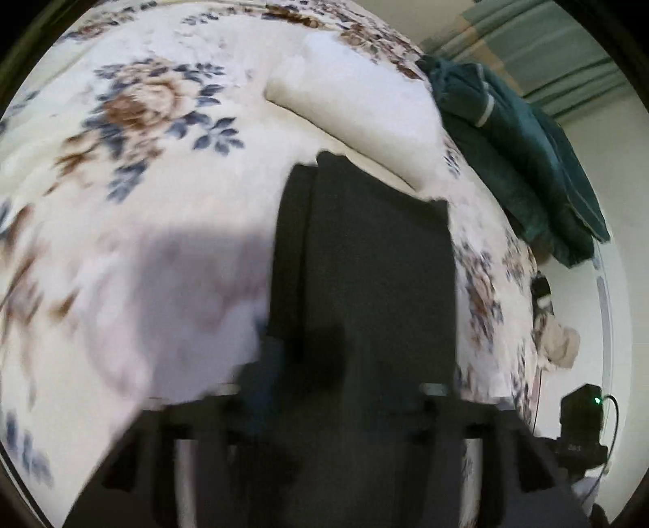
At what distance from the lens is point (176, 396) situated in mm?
151

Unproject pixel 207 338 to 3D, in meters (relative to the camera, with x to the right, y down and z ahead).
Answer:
(-0.098, 0.049, 0.177)

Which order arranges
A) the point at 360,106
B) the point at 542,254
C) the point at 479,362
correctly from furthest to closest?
the point at 542,254 → the point at 479,362 → the point at 360,106

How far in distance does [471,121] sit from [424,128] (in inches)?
11.05

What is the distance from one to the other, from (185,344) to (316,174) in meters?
0.203

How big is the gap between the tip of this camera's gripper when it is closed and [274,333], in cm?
8.0

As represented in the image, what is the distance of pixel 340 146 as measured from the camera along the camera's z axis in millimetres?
292

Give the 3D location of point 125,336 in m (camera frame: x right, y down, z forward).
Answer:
(-0.153, 0.045, 0.136)

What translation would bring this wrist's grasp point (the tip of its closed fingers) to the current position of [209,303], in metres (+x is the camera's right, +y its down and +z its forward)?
(-0.097, -0.013, 0.052)

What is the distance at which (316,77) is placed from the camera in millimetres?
249

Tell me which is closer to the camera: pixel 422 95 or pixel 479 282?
pixel 422 95

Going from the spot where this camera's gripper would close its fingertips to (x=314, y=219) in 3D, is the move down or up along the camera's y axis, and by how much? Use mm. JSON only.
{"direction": "up", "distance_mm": 85}

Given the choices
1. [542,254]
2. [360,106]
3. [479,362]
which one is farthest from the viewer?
[542,254]

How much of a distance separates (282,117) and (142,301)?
25.0 cm

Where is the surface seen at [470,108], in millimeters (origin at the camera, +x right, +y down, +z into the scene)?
(341, -408, 431)

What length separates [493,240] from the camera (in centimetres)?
52.7

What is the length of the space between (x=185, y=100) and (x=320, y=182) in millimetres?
194

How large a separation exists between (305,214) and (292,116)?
0.481 feet

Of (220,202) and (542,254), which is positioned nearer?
(220,202)

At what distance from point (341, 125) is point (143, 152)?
22.6 centimetres

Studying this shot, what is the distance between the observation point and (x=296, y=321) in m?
0.198

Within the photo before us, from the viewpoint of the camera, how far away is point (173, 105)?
0.185 meters

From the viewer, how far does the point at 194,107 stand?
0.655 ft

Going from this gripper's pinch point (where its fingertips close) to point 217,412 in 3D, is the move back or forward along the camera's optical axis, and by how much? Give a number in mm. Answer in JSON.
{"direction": "back", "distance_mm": 70}

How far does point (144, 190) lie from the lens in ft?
0.535

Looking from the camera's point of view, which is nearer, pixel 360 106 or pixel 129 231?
pixel 129 231

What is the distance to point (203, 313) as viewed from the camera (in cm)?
17.9
